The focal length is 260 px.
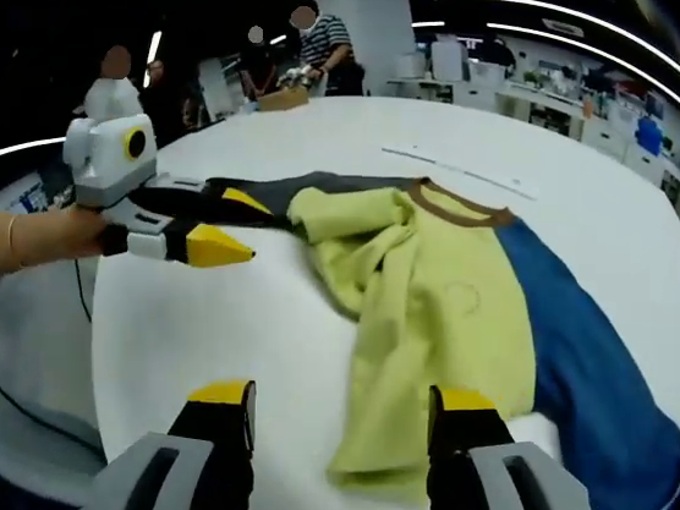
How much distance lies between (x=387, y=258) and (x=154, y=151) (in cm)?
21.8

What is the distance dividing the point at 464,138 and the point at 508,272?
1.266 ft

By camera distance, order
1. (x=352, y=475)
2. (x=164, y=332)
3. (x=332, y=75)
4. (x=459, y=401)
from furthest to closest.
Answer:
(x=332, y=75), (x=164, y=332), (x=352, y=475), (x=459, y=401)

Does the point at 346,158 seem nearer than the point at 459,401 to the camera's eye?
No

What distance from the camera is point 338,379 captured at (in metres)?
0.157

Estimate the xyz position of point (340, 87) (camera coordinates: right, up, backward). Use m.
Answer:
(0.008, 1.073, -1.413)

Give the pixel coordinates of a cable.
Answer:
[27,413]

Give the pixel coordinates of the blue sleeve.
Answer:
[580,366]

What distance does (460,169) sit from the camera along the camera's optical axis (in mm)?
354

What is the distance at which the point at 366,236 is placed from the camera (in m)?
0.234

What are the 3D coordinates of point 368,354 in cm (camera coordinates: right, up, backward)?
(1.9, -6.4, -15.9)

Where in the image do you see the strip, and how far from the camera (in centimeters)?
(458, 170), 35.2 centimeters

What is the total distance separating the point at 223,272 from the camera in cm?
25.7

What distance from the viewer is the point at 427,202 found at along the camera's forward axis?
28.8 centimetres

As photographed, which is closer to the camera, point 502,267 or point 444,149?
point 502,267

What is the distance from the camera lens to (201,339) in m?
0.195

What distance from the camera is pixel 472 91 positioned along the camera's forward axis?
164.7cm

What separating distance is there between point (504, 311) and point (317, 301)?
150mm

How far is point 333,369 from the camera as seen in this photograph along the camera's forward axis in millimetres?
163

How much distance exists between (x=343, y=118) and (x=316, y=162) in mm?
358

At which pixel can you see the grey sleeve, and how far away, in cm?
(345,184), 35.2 cm
